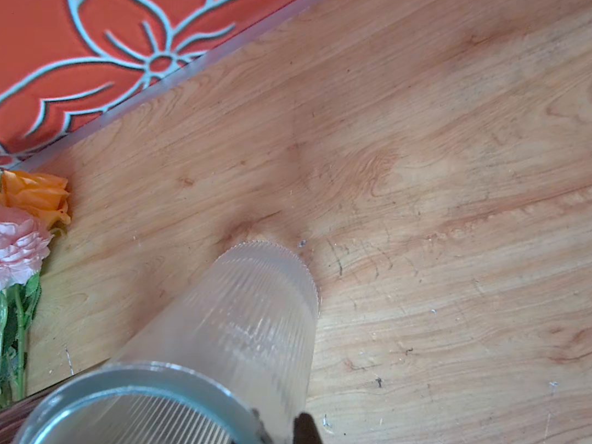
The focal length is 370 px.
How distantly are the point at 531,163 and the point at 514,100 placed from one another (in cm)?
4.2

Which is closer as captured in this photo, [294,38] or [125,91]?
[294,38]

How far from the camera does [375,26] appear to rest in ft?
0.95

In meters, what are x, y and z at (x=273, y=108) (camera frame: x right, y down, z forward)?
(-0.020, -0.088, 0.308)

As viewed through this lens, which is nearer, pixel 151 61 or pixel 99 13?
pixel 99 13

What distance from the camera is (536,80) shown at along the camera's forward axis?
24.9cm

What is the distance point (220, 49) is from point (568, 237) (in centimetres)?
30.0

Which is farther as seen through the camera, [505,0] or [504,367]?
[505,0]

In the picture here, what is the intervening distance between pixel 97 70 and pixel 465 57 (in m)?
0.31

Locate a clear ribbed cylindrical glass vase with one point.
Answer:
(217, 326)

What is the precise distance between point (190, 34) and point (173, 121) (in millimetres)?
73

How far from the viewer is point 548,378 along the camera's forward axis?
22.6cm

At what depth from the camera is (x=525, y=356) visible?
0.760ft

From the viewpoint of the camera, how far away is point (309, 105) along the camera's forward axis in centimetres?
29.7

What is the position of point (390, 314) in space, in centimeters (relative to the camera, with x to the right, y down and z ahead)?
(6.4, 5.9, 25.8)

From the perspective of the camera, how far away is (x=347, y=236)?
0.27 m

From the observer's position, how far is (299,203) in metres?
0.29

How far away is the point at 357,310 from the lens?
265mm
